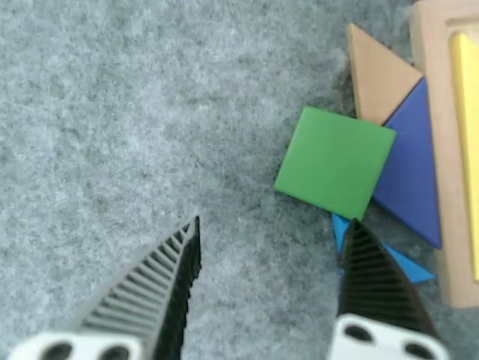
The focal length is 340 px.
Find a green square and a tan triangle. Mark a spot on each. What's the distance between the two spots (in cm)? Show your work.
Green square: pixel (336, 160), depth ≈ 12.5 cm
Tan triangle: pixel (378, 75), depth ≈ 13.0 cm
Difference across the image ≈ 3.7 cm
Depth difference = 13.0 - 12.5 = 0.5 cm
Distance = sqrt(difference across the image^2 + depth difference^2) = sqrt(3.7^2 + 0.5^2) = 3.7 cm
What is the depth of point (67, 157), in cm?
14.7
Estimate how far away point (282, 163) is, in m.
0.139
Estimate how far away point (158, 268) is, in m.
0.099
